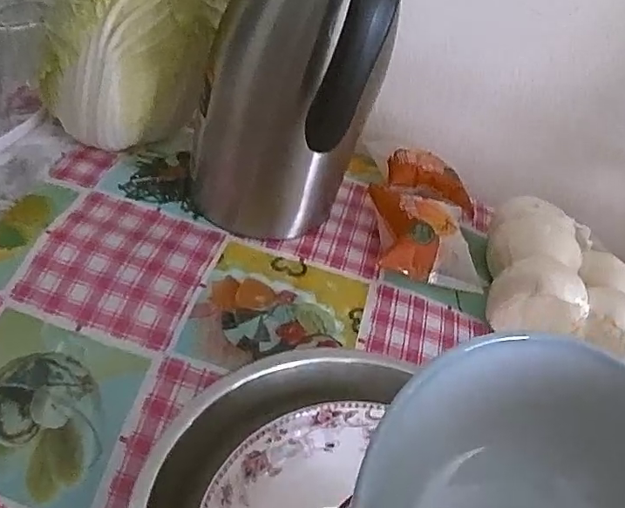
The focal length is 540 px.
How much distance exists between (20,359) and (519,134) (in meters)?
0.496

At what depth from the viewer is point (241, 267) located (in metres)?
0.399

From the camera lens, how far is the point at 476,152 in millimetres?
554

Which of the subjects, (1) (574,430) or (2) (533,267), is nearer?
(1) (574,430)

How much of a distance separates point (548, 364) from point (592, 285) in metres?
0.325

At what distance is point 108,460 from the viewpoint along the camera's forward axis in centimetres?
26.9

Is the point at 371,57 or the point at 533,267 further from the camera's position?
the point at 533,267

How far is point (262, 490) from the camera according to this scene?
23.8 centimetres

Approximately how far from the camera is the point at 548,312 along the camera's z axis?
38.2 cm

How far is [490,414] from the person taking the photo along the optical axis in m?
0.128

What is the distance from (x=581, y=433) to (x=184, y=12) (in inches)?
14.34

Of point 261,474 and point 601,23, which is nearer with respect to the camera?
point 261,474

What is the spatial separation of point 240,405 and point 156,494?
0.062 m

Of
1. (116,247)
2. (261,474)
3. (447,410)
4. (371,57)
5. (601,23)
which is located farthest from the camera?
(601,23)

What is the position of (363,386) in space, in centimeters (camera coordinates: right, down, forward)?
(2.7, 7.1, 28.0)

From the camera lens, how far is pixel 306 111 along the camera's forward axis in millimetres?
356

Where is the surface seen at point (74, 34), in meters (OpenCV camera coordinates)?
(-0.177, -0.172, 0.349)

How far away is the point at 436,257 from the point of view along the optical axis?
1.354ft

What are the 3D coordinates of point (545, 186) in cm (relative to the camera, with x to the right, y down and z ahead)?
(25.4, -8.5, 55.8)

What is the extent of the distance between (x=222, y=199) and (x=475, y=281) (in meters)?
0.210

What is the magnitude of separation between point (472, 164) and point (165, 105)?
32.5cm

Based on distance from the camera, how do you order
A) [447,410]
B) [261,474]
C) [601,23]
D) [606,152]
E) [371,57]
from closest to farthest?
1. [447,410]
2. [261,474]
3. [371,57]
4. [601,23]
5. [606,152]

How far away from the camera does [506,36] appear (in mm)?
470
